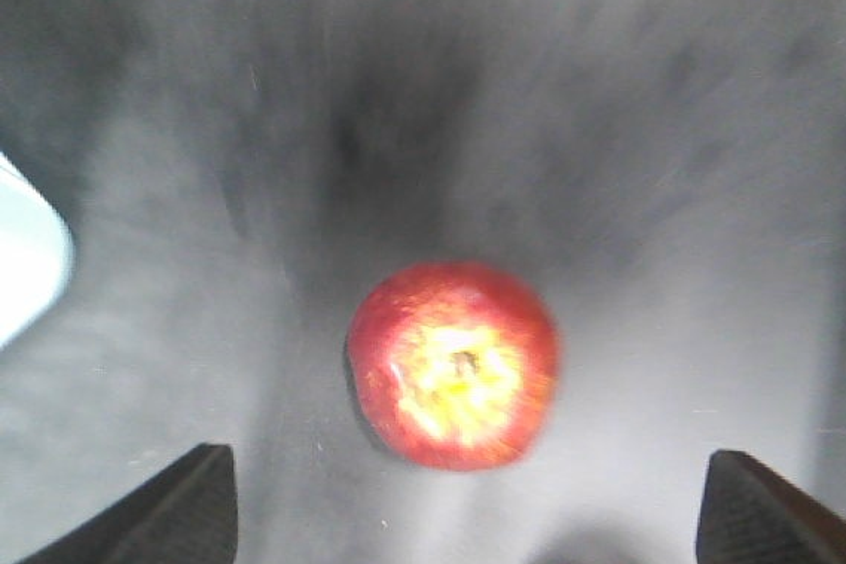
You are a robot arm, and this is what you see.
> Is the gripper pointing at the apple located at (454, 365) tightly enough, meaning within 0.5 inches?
No.
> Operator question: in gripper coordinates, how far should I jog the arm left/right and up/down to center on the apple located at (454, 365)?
Left by 7 millimeters / down by 24 millimeters.
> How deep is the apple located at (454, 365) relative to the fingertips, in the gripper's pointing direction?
Approximately 102 millimeters.
